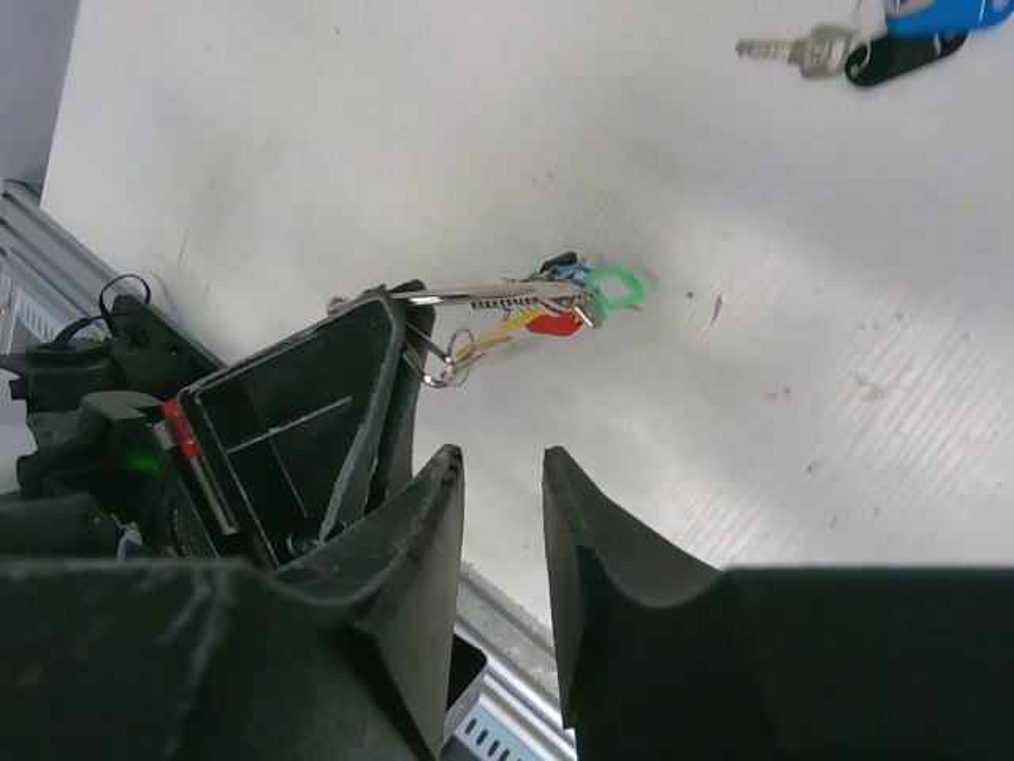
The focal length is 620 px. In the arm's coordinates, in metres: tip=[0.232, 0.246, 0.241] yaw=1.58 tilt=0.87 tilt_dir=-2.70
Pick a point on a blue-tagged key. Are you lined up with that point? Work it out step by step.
Blue-tagged key: at (910, 22)
Spot straight below the gripper: (680, 376)
Gap right in the picture ≈ 0.100 m
Gap up in the picture ≈ 0.167 m
Picture right, in the arm's axes = (cos(yaw), sin(yaw)) = (cos(1.58), sin(1.58)) = (-0.009, 1.000)
Picture up, in the arm's axes = (-sin(yaw), cos(yaw)) = (-1.000, -0.009)
Move = gap right × picture right + gap up × picture up = 0.100 × (-0.009, 1.000) + 0.167 × (-1.000, -0.009) = (-0.168, 0.098) m
Target = tip + move = (0.232, 0.246) + (-0.168, 0.098) = (0.064, 0.344) m
Length of the move = √((-0.168)² + 0.098²) = 0.194 m
Lined up (within 0.02 m)? 0.194 ≥ 0.02, so no
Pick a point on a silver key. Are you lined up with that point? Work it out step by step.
Silver key: at (821, 51)
Spot straight below the gripper: (680, 376)
Gap right in the picture ≈ 0.065 m
Gap up in the picture ≈ 0.163 m
Picture right, in the arm's axes = (cos(yaw), sin(yaw)) = (cos(1.58), sin(1.58)) = (-0.009, 1.000)
Picture up, in the arm's axes = (-sin(yaw), cos(yaw)) = (-1.000, -0.009)
Move = gap right × picture right + gap up × picture up = 0.065 × (-0.009, 1.000) + 0.163 × (-1.000, -0.009) = (-0.164, 0.064) m
Target = tip + move = (0.232, 0.246) + (-0.164, 0.064) = (0.068, 0.310) m
Length of the move = √((-0.164)² + 0.064²) = 0.176 m
Lined up (within 0.02 m)? 0.176 ≥ 0.02, so no
